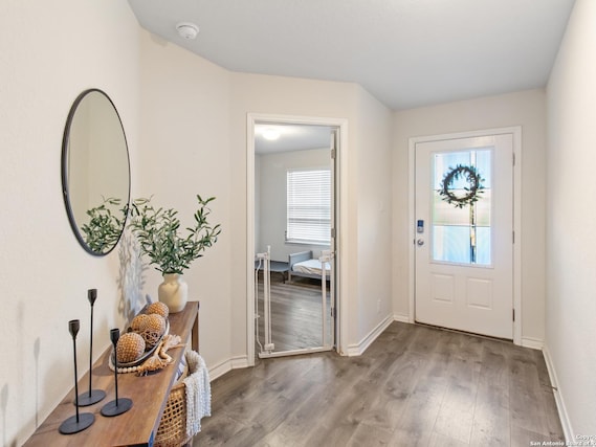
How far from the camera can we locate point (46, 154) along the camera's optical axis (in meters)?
1.04

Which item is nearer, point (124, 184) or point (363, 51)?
point (124, 184)

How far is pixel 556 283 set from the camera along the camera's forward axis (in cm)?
244

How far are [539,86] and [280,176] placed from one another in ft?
13.7

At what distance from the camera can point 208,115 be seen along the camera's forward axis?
2491mm

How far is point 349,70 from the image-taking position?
2759 millimetres

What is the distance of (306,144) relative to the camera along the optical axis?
574cm

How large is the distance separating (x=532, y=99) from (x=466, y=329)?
230 cm

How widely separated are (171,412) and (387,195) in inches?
120

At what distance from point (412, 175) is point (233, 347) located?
2578 millimetres

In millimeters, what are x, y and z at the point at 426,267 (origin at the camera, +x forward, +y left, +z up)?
(3766, -1397, -480)

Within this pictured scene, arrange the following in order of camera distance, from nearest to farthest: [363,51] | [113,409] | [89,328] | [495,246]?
[113,409] → [89,328] → [363,51] → [495,246]

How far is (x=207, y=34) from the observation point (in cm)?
213

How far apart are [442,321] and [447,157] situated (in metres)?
1.75

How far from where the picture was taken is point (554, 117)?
262 centimetres

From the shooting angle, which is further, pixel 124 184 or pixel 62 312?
pixel 124 184

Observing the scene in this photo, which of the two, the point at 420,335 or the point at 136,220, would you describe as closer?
the point at 136,220

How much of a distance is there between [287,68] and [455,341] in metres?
2.95

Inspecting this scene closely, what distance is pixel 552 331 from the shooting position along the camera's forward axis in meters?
2.67

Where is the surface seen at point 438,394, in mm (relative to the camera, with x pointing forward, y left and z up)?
(2422, -977, -1195)

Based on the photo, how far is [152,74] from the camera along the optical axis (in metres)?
2.14

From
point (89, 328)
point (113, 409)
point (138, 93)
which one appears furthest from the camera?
point (138, 93)

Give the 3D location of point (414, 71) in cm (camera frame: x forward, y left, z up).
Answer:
(280, -94, 123)
